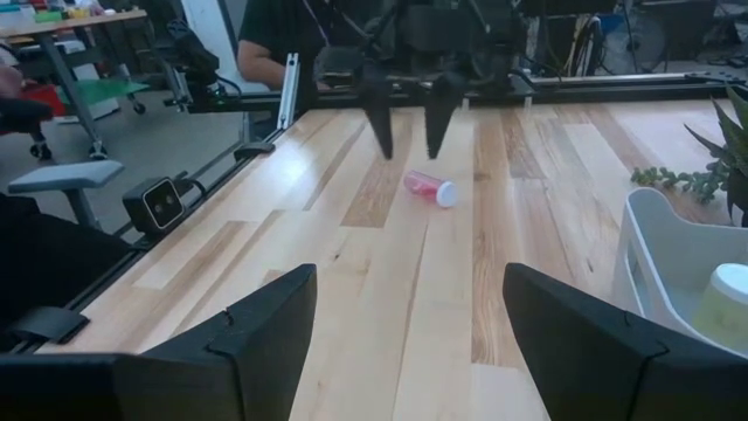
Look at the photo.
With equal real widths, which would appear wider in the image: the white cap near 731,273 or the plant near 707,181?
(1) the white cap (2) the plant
1

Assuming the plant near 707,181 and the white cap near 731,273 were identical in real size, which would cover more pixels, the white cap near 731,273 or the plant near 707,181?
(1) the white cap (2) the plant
1

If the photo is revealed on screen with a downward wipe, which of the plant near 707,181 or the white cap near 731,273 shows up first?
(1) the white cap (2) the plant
2

